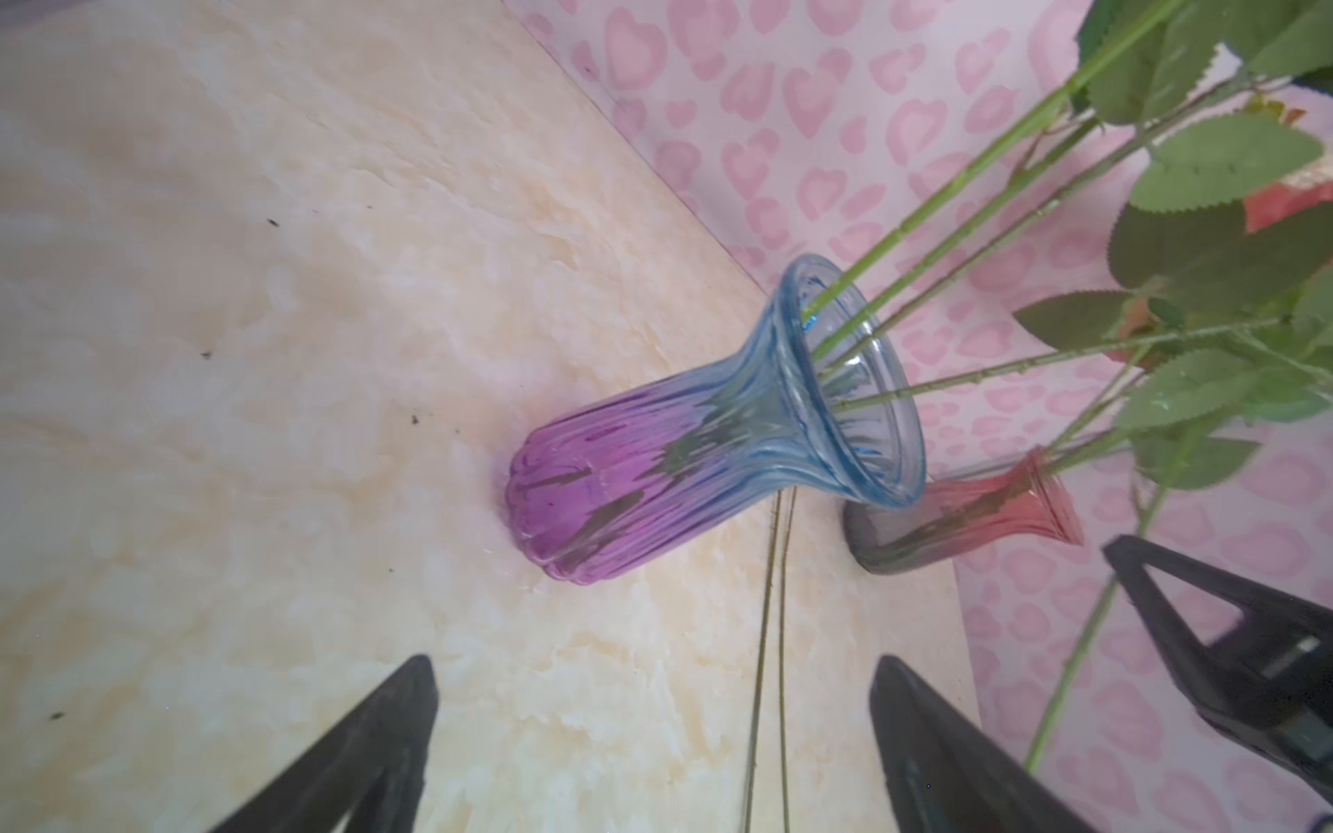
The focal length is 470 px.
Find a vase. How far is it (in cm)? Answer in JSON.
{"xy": [641, 470], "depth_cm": 22.6}
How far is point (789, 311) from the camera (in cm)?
16.1
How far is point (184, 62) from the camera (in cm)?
25.9
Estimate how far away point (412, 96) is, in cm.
35.8
